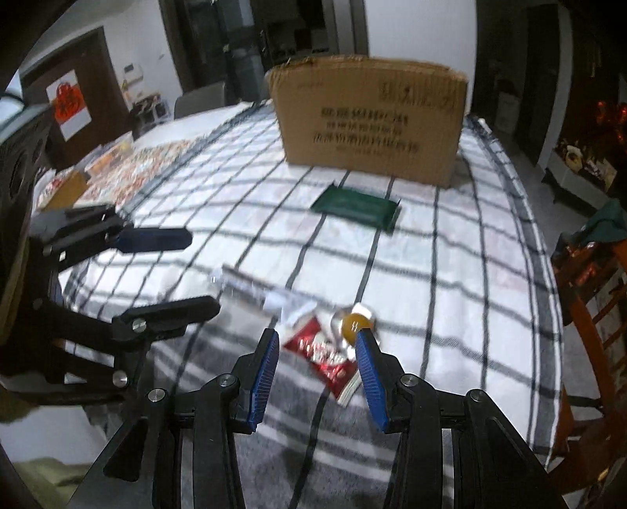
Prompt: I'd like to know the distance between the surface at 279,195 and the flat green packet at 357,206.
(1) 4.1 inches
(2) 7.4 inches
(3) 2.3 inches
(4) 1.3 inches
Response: 1

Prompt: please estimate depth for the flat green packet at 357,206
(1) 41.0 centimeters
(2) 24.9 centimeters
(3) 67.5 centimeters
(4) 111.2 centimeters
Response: 2

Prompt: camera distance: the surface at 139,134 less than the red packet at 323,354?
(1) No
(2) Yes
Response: 1

